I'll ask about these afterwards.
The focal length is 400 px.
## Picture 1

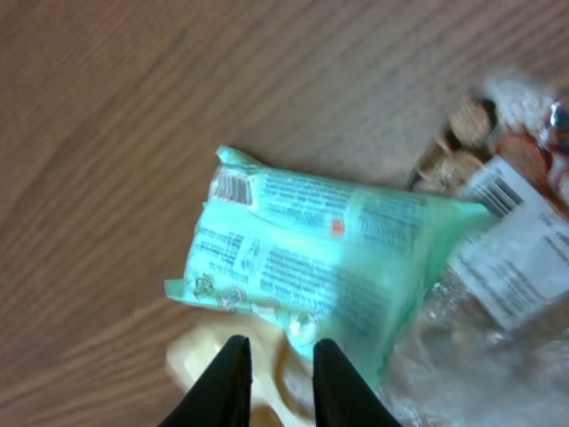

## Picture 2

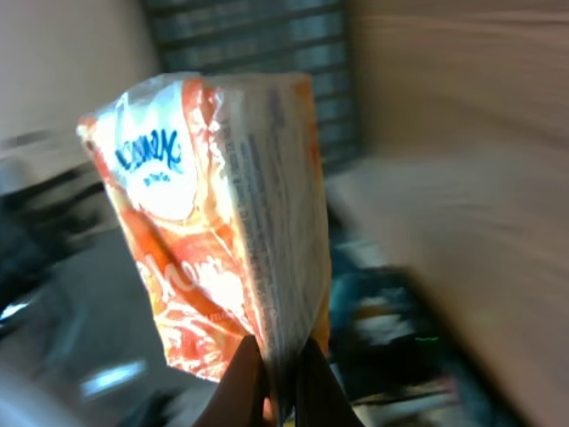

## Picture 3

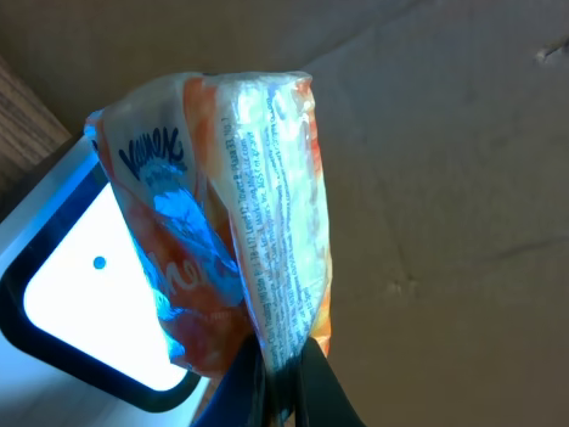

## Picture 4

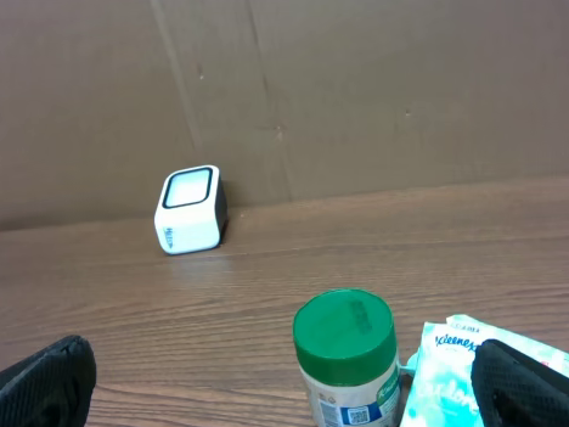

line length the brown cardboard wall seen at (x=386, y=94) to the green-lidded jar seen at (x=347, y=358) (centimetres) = 42.5
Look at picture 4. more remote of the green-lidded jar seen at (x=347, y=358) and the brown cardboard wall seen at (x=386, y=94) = brown cardboard wall
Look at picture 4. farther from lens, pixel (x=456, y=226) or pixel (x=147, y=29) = pixel (x=147, y=29)
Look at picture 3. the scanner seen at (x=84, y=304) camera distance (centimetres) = 10.8
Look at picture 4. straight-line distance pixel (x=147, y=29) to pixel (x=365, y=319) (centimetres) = 55.0
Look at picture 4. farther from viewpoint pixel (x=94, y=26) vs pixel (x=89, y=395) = pixel (x=94, y=26)
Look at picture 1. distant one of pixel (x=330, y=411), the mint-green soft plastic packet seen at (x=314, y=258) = mint-green soft plastic packet seen at (x=314, y=258)
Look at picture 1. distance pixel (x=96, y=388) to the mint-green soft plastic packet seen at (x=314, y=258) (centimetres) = 19.3
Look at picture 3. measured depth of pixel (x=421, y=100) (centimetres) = 18.3
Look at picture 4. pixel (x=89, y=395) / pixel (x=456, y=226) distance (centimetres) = 45.8
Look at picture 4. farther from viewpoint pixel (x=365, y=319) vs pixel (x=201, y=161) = pixel (x=201, y=161)
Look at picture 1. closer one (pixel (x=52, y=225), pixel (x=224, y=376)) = pixel (x=224, y=376)
